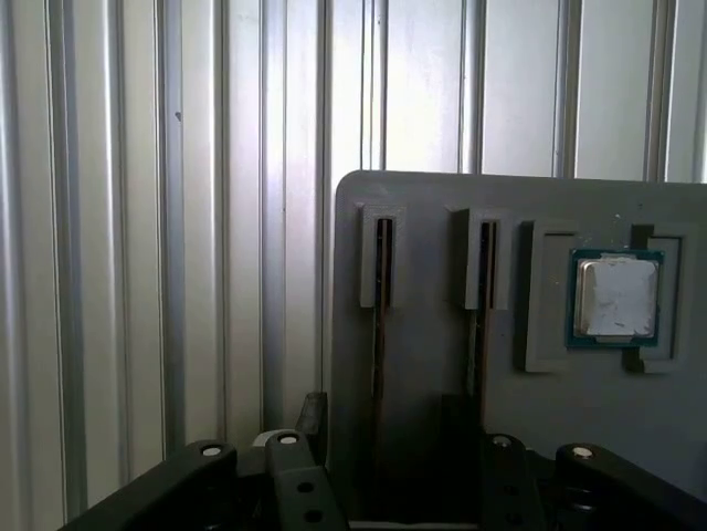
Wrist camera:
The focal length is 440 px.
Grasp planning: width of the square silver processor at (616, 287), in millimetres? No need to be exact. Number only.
32
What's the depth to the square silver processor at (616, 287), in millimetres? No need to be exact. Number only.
162
